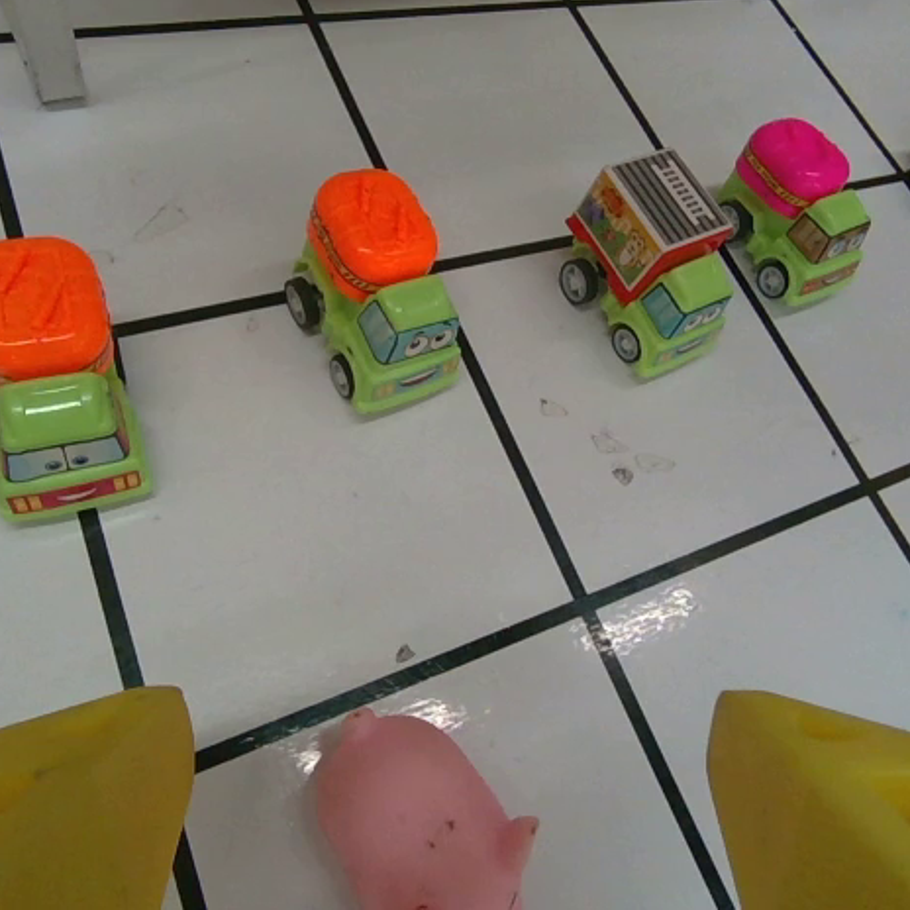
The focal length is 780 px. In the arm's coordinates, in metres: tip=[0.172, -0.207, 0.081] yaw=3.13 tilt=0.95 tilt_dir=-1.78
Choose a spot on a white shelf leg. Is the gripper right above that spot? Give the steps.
White shelf leg: pixel (50, 48)
Where the gripper would land: (371, 759)
Error right in the image ≈ -0.089 m
Error up in the image ≈ 0.163 m
Image right, in the arm's axes = (cos(yaw), sin(yaw)) = (cos(3.13), sin(3.13)) = (-1.000, 0.012)
Image up, in the arm's axes = (-sin(yaw), cos(yaw)) = (-0.012, -1.000)
Move = error right × image right + error up × image up = -0.089 × (-1.000, 0.012) + 0.163 × (-0.012, -1.000) = (0.087, -0.164) m
Goal = tip + move = (0.172, -0.207) + (0.087, -0.164) = (0.259, -0.371) m
Length of the move = √(0.087² + (-0.164)²) = 0.186 m
Lined up (within 0.02 m)? 0.186 ≥ 0.02, so no
